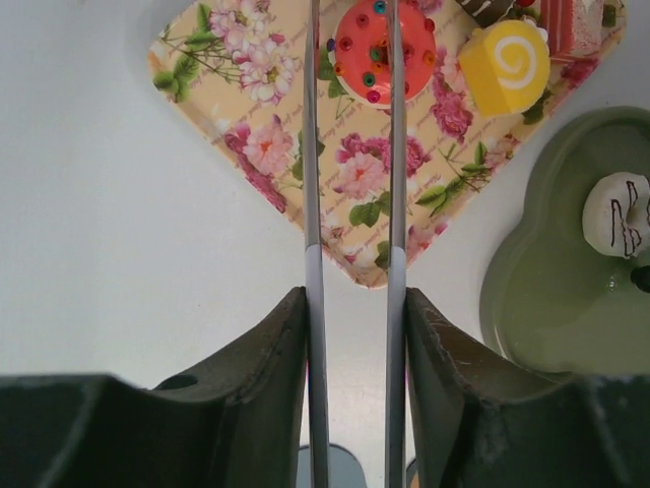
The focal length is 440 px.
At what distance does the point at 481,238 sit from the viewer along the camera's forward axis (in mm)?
337

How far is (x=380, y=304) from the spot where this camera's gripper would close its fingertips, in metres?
0.185

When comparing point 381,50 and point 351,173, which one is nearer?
point 381,50

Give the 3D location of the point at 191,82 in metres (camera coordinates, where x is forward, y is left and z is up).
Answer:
(0.279, 0.082, 0.100)

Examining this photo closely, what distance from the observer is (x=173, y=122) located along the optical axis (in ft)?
0.931

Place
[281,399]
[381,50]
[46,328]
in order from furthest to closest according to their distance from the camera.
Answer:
[46,328] → [381,50] → [281,399]

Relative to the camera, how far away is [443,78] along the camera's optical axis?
30.6 centimetres

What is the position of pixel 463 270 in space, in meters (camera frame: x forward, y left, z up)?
(0.338, -0.110, -0.021)

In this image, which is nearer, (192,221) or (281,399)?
(281,399)

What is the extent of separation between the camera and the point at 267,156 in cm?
29.3

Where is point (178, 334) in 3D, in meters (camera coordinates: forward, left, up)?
(0.305, 0.099, -0.062)

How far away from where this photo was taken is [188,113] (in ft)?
0.895

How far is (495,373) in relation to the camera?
75mm

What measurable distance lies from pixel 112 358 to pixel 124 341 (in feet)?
0.046

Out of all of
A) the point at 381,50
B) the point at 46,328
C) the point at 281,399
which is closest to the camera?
the point at 281,399

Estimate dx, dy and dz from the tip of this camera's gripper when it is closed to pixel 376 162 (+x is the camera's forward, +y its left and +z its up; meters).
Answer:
(0.158, -0.025, 0.076)

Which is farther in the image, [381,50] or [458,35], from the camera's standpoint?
[458,35]

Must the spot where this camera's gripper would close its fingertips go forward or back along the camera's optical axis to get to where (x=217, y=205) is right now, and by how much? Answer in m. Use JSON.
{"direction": "forward", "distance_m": 0.148}

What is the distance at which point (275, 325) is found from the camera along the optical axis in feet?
0.356

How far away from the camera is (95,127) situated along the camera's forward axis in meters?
0.276

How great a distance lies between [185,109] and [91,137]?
60 mm

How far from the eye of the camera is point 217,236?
0.983 ft

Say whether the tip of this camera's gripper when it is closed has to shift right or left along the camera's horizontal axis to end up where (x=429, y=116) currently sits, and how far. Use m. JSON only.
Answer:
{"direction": "right", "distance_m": 0.064}

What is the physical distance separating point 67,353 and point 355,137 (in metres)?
0.236

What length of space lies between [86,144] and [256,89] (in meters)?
0.108

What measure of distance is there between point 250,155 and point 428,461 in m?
0.237

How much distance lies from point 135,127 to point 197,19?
7.6cm
